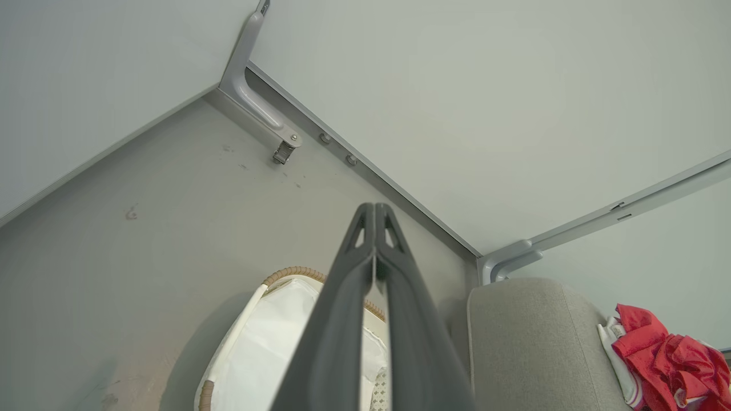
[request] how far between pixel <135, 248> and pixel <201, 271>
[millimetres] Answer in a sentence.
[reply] Pixel <201, 271> lies at a distance from pixel <135, 248> of about 102 mm.
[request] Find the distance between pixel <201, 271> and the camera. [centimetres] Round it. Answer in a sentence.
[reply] Relative to the camera, pixel <201, 271> sits at a depth of 46 cm.
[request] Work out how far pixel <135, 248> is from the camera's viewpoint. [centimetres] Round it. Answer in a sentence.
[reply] The camera is separated from pixel <135, 248> by 41 cm.
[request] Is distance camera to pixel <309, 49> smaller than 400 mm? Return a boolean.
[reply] False
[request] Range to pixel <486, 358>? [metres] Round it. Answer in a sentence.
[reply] Seen from the camera, pixel <486, 358> lies at a depth of 0.57 m.
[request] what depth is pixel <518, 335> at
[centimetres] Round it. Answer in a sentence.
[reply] Along the camera's viewing axis, pixel <518, 335> is 55 cm out.
